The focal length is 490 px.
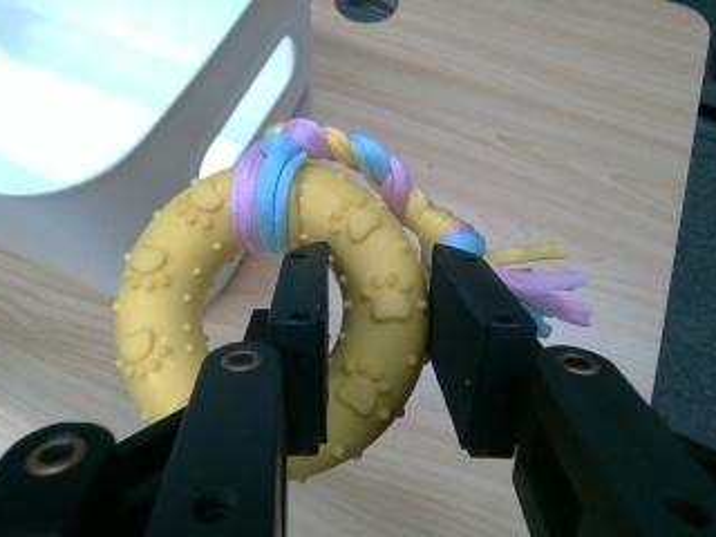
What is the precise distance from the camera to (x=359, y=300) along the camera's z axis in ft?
0.32

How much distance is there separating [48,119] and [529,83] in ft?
1.09

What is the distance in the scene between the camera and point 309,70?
0.26 m

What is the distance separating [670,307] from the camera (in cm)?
96.5

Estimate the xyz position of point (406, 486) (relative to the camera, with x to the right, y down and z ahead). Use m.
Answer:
(0.024, 0.109, 0.244)

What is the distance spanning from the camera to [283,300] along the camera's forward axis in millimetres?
79

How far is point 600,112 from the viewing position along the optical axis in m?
0.34

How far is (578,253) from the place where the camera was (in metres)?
0.30

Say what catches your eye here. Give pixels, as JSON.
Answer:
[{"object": "yellow rubber ring toy", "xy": [198, 294]}, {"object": "pastel braided rope", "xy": [359, 157]}]

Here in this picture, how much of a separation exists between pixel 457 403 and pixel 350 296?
29 mm

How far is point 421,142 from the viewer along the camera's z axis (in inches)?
12.79

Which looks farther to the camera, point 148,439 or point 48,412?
point 48,412

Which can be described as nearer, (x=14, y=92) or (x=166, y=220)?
(x=166, y=220)

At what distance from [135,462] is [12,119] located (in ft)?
1.16

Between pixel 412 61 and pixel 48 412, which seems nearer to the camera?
pixel 48 412

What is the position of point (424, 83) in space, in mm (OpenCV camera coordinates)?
(46, -130, 344)

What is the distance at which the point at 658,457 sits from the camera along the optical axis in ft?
0.18
